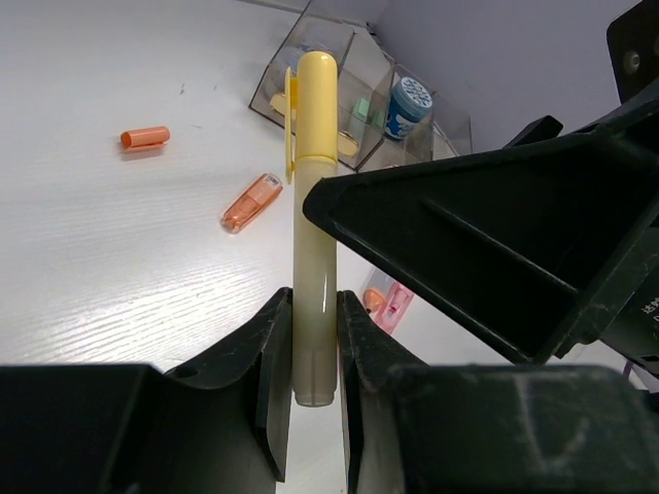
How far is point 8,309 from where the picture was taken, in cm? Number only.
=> 26.0
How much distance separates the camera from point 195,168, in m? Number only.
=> 0.396
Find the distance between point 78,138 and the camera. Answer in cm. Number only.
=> 34.6
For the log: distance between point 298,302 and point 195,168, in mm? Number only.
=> 312
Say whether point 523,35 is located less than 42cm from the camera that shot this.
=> no
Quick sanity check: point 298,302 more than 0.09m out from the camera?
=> yes
